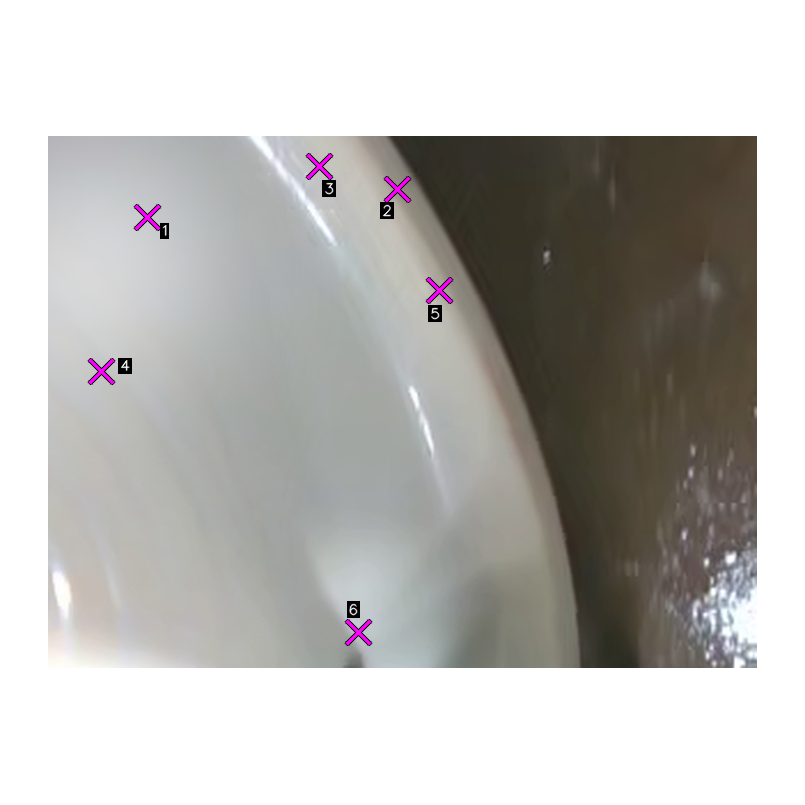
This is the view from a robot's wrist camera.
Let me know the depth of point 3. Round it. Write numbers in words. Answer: Seven centimetres.
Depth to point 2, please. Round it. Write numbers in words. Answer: Seven centimetres.
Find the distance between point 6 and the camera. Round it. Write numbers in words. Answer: Nine centimetres.
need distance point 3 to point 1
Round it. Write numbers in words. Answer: Two centimetres.
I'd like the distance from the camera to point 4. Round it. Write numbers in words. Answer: Nine centimetres.
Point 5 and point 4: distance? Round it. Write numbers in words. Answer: Four centimetres.
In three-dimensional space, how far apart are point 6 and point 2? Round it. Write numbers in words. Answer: Five centimetres.
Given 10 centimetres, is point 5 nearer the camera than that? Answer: Yes.
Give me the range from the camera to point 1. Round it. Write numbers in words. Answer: Eight centimetres.
